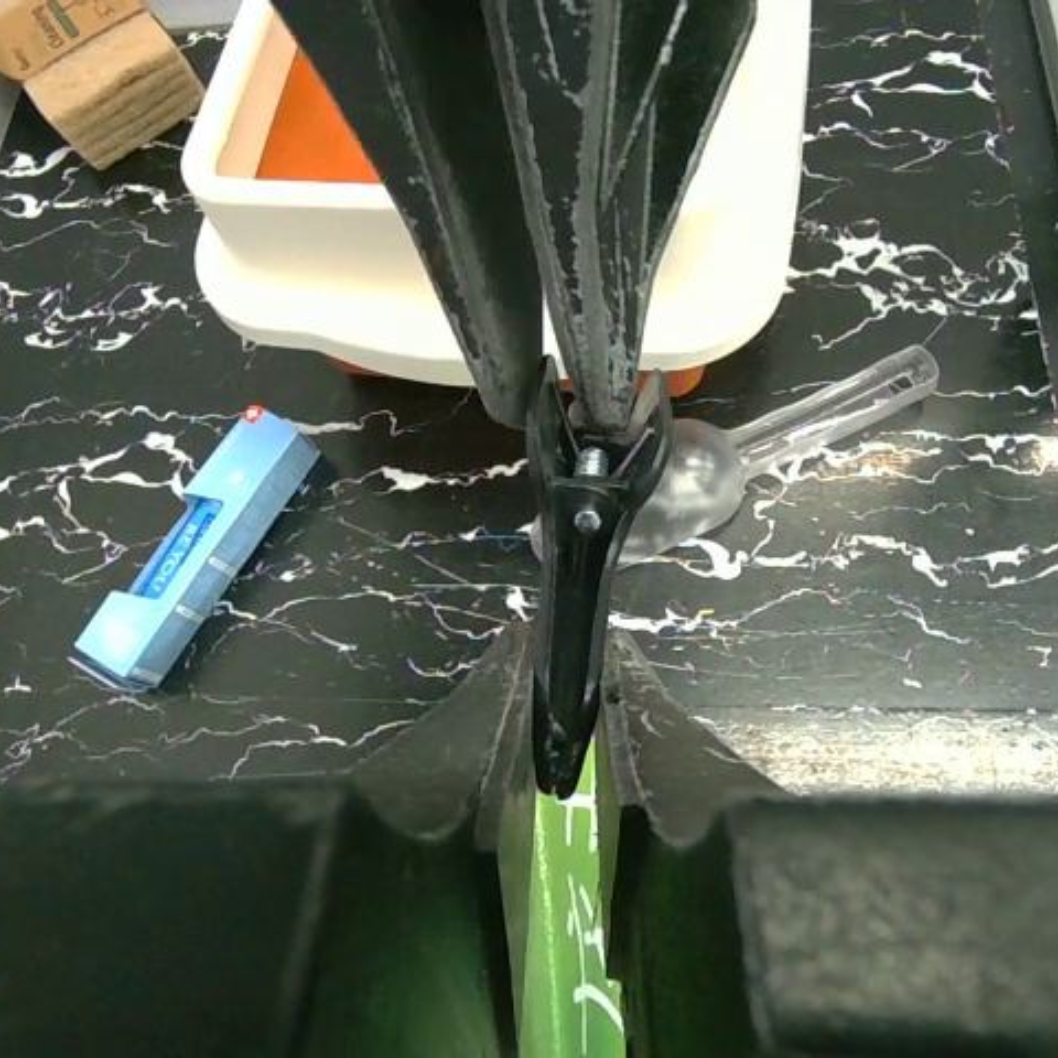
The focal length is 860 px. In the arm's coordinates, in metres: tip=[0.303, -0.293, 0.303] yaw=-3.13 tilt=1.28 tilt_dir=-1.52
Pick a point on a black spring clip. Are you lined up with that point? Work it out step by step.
Black spring clip: pixel (569, 574)
Going straight down, the gripper lands at: (565, 648)
Gap right in the image ≈ 0.003 m
Gap up in the image ≈ 0.006 m
Image right, in the arm's axes = (cos(yaw), sin(yaw)) = (cos(-3.13), sin(-3.13)) = (-1.000, -0.012)
Image up, in the arm's axes = (-sin(yaw), cos(yaw)) = (0.012, -1.000)
Move = gap right × image right + gap up × image up = 0.003 × (-1.000, -0.012) + 0.006 × (0.012, -1.000) = (-0.003, -0.006) m
New position = tip + move = (0.303, -0.293) + (-0.003, -0.006) = (0.300, -0.299) m
Distance to move = √((-0.003)² + (-0.006)²) = 0.007 m
Lined up (within 0.02 m)? 0.007 < 0.02, so yes
